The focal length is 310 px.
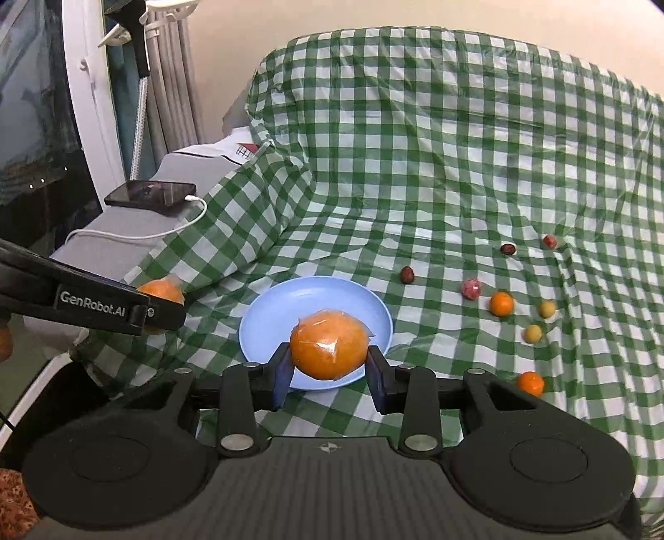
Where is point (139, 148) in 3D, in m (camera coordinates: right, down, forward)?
(-0.524, -0.336, 0.686)

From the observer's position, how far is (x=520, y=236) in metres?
0.578

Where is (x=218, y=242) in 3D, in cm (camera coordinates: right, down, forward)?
(-17.7, -4.3, 46.4)

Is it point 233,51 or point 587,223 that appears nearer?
point 587,223

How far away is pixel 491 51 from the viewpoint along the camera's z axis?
50.9cm

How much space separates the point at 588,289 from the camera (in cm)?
43.9

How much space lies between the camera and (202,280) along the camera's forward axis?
0.411 metres

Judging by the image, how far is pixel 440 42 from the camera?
0.540 m

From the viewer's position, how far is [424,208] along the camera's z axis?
2.153 ft

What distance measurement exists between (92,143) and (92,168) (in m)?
0.092

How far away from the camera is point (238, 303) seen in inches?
18.39

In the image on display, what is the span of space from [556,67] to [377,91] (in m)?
0.450

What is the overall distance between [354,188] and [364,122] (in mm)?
158

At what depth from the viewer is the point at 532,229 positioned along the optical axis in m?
0.576

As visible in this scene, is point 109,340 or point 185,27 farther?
point 185,27

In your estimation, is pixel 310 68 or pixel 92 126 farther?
pixel 92 126

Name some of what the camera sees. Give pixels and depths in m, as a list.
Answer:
- small orange (530,383): 0.302 m
- pink fruit (471,289): 0.454 m
- plate (270,316): 0.437 m
- dark date (407,275): 0.502 m

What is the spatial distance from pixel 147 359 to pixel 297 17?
95.3cm
